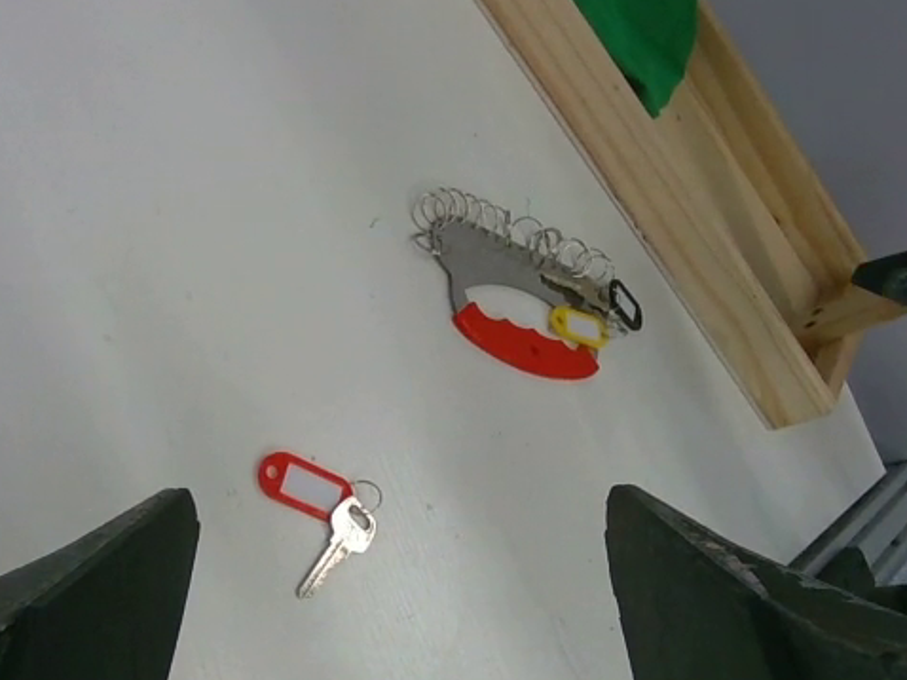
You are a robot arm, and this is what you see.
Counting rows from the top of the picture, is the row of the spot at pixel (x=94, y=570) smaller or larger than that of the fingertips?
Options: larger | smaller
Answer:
larger
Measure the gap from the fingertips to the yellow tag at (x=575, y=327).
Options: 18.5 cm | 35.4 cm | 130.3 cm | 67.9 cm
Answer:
35.4 cm
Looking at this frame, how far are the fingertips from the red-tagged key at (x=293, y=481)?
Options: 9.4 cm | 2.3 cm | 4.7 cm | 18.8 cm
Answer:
18.8 cm
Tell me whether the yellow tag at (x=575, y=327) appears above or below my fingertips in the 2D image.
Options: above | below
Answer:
above
